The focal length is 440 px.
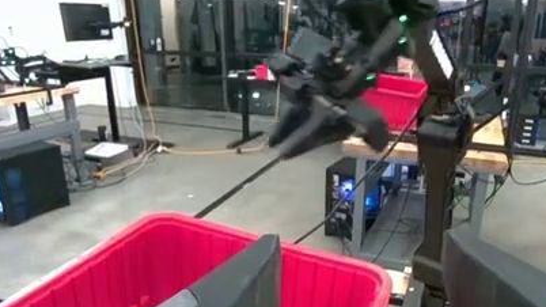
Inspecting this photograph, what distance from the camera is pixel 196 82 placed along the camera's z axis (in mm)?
6026

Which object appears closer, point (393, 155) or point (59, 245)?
point (393, 155)

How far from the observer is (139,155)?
472.4cm

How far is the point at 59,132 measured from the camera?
3.81m

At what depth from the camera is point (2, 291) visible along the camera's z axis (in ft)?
8.18

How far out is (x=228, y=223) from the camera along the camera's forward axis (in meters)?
3.22

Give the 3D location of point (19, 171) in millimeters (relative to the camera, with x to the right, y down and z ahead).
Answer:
(-1749, 134, 3272)

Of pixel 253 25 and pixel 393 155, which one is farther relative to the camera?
pixel 253 25

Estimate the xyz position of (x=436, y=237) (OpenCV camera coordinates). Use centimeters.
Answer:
(29.4, 15.0, 75.4)

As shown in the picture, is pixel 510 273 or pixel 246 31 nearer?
pixel 510 273

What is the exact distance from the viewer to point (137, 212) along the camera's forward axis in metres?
3.44

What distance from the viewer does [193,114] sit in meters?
6.31

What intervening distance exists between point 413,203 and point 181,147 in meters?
2.87

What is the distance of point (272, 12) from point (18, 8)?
259.6 cm

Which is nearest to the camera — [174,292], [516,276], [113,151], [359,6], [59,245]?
[516,276]

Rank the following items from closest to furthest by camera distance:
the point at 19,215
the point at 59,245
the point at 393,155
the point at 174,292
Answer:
the point at 174,292 < the point at 393,155 < the point at 59,245 < the point at 19,215

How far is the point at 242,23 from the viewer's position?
5603mm

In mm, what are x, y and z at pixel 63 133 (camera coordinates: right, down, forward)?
(-1714, -156, 3858)

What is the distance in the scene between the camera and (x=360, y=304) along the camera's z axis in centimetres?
68.7

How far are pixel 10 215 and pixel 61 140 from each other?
938 mm

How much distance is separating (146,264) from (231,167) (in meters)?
3.60

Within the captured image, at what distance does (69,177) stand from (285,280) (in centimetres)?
367.2

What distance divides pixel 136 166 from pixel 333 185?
7.643ft
